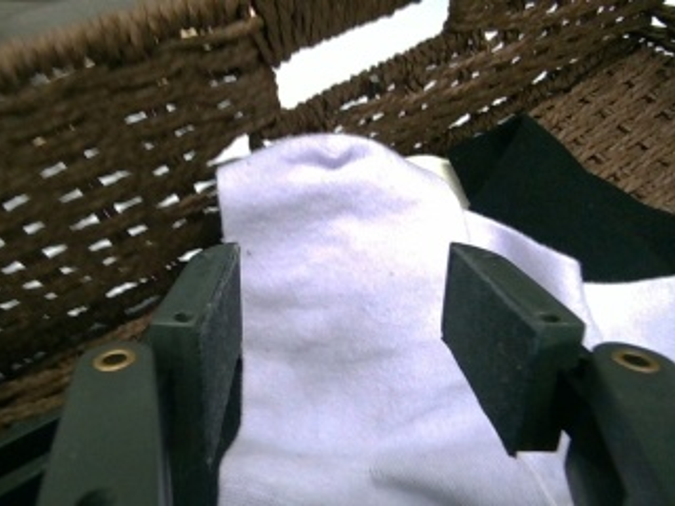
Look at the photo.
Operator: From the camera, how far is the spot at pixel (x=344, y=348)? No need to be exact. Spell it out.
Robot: fifteen centimetres
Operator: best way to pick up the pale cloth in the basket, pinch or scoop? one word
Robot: Pinch
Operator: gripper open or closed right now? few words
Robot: Open, jaws apart
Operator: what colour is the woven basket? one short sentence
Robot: The woven basket is brown.
